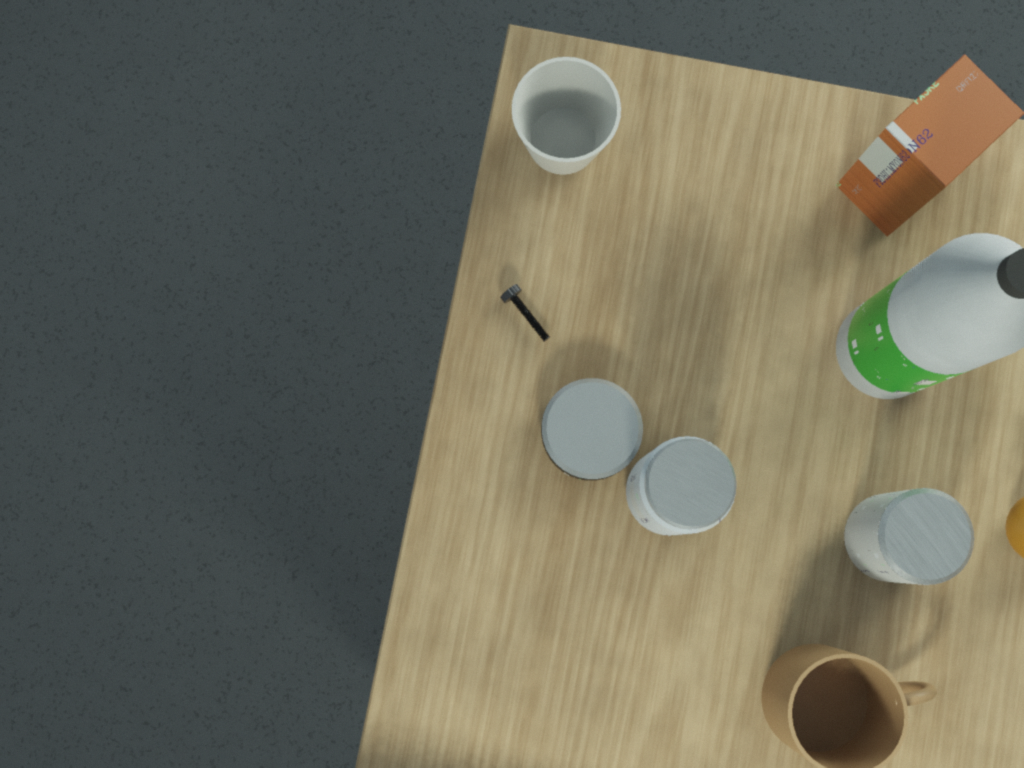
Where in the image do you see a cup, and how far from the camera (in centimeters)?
(565,113), 112.5 centimeters

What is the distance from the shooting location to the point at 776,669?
3.419 ft

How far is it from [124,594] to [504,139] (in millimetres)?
1145

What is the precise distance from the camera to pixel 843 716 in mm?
1056

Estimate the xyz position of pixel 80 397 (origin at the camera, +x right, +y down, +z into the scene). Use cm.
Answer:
(-67.7, 2.1, 198.6)

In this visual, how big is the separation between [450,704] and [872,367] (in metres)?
0.446

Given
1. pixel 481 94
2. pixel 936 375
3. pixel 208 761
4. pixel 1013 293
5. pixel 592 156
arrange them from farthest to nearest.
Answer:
pixel 481 94 → pixel 208 761 → pixel 592 156 → pixel 936 375 → pixel 1013 293

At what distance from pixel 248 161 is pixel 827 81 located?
94.4cm

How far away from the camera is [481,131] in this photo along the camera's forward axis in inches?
80.30

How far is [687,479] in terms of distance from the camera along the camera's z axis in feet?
3.085

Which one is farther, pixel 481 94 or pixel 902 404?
pixel 481 94

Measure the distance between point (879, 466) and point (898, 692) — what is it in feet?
0.682

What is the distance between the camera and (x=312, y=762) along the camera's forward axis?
1.912 meters

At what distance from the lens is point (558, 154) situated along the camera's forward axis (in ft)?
3.676

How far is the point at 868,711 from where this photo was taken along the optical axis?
1052 millimetres

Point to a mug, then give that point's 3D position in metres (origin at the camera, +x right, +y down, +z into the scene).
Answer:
[839,706], at (0.274, 0.270, 1.057)

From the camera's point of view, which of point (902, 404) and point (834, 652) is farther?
point (902, 404)

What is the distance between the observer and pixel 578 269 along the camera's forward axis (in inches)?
43.74

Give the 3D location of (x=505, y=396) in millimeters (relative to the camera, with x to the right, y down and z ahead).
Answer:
(-6, 11, 1097)
